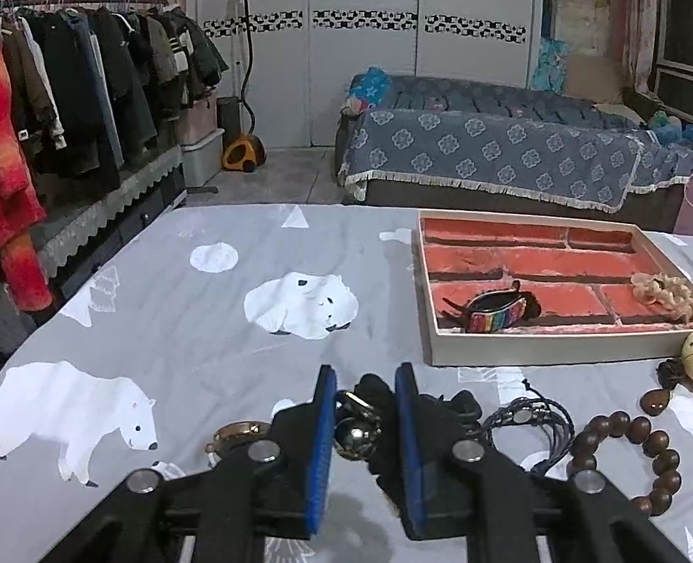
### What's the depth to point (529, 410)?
0.26 m

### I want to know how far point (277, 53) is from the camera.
2.99 m

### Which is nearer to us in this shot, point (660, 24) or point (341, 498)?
point (341, 498)

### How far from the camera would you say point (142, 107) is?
1.51 m

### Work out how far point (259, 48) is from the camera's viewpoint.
2.96 m

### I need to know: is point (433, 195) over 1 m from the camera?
yes

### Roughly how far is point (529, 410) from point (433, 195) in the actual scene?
1.38 m

